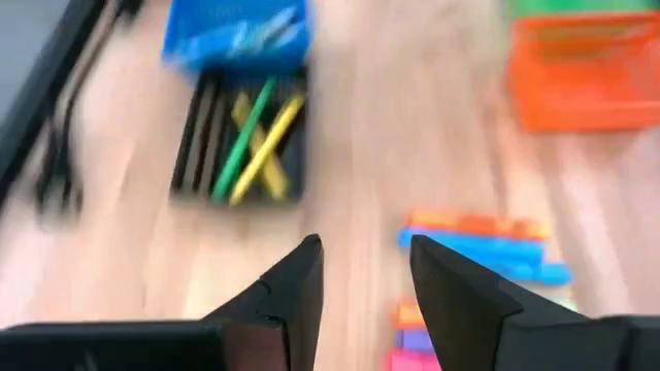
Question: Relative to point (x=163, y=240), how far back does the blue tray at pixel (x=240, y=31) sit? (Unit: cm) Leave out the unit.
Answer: 5

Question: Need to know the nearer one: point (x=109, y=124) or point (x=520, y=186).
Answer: point (x=520, y=186)

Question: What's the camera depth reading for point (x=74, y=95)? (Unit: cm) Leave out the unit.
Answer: 39

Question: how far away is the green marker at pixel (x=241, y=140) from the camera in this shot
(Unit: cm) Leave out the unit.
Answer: 33

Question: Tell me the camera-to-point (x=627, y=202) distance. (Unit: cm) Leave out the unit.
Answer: 31

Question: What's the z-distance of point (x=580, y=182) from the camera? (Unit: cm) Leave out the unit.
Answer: 32

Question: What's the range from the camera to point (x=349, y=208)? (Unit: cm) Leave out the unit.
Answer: 32

